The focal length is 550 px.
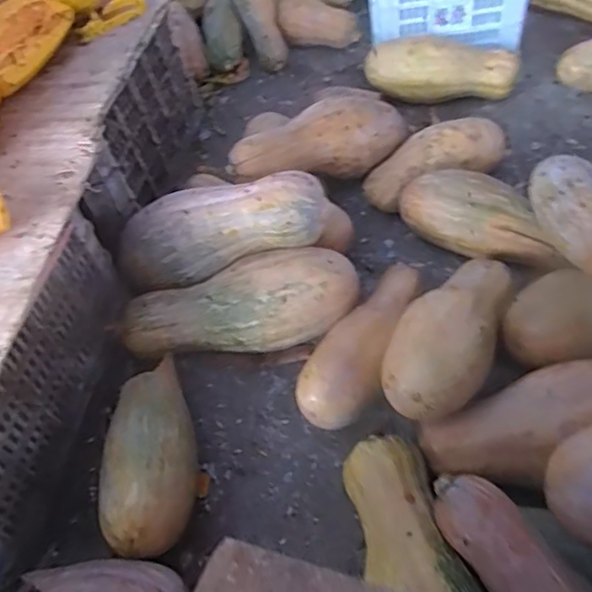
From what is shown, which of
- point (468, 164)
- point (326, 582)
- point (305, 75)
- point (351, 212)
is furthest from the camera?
point (305, 75)

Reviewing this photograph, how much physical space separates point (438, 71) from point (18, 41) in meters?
0.825

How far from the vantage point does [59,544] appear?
2.520 ft

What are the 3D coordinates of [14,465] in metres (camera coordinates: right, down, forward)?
(-0.366, 0.220, 0.719)

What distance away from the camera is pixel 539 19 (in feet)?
4.666

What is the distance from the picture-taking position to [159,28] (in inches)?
43.31

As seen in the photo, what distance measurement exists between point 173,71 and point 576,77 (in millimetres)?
855

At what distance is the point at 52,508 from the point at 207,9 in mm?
1259

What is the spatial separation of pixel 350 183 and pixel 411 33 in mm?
429

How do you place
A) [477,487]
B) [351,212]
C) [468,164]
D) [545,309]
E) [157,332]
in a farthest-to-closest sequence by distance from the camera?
[351,212]
[468,164]
[157,332]
[545,309]
[477,487]

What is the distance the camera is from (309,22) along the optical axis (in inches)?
53.95

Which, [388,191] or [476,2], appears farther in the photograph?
[476,2]

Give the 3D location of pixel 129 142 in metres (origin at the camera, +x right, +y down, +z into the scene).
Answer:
(-0.304, -0.279, 1.009)

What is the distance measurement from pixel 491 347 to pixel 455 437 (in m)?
0.123

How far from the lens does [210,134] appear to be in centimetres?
130.5

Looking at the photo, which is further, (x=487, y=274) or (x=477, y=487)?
(x=487, y=274)

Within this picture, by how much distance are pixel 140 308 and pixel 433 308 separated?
45.3cm

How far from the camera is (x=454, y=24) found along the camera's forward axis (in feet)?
4.081

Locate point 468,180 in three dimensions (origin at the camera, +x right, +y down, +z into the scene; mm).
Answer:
(287, -191, 919)

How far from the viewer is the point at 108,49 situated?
1.046 m

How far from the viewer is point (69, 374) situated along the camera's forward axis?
849mm

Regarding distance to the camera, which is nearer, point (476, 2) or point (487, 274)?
point (487, 274)

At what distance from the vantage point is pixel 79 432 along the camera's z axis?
85.6 centimetres
